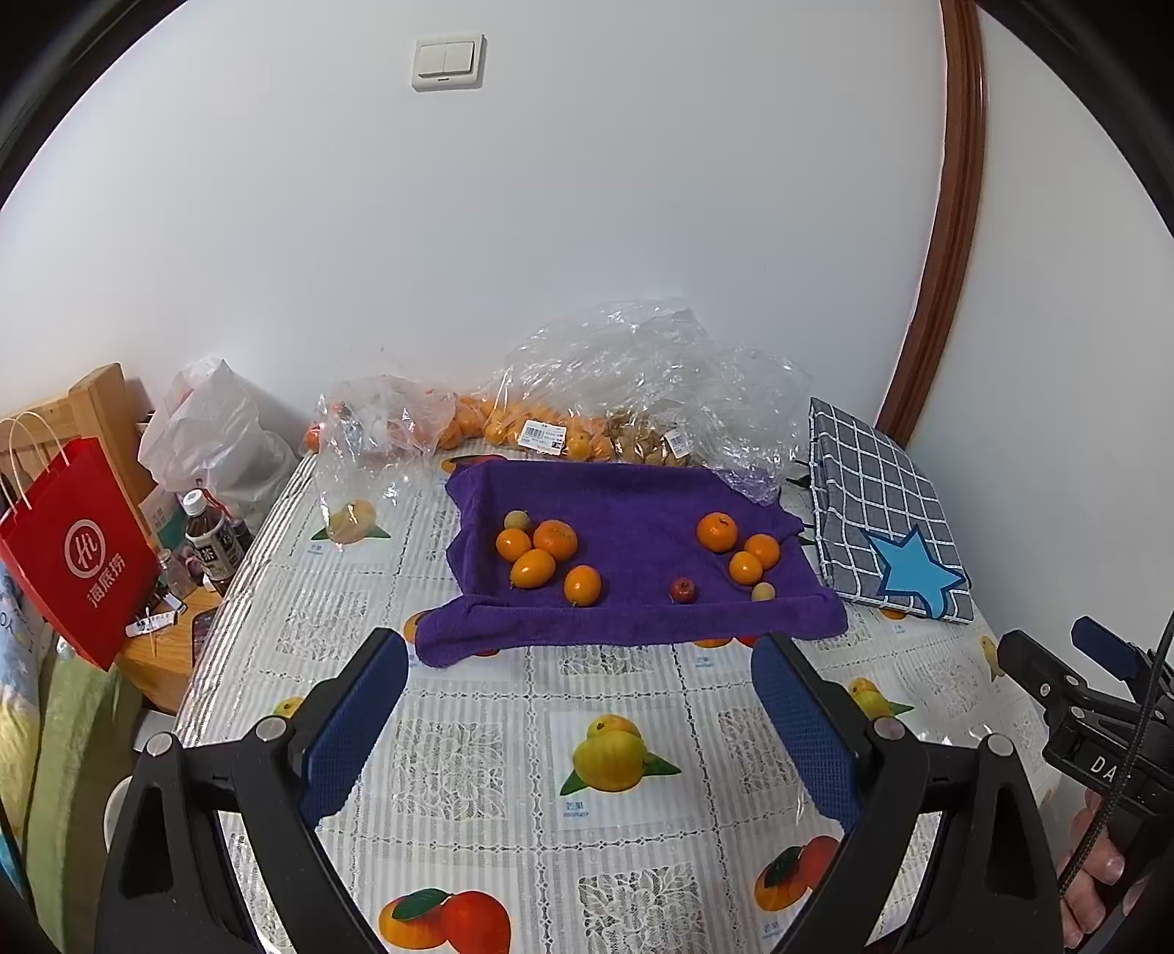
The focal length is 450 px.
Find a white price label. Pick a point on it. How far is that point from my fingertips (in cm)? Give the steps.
Where the fingertips would meet: pixel (579, 626), depth ≈ 13.1 cm
White price label: pixel (544, 439), depth ≈ 56.6 cm
Forward = object depth - fingertip depth = 56.6 - 13.1 = 43.5 cm
Right of the fingertips ≈ -4.5 cm
Down from the fingertips ≈ -12.2 cm
Distance = √(forward² + right² + down²) = √(43.5² + (-4.5)² + (-12.2)²) = 45.4 cm
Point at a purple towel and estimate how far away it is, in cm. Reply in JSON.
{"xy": [633, 518], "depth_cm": 49.3}
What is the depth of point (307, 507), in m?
0.449
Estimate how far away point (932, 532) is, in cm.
48.8
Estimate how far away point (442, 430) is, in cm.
53.0
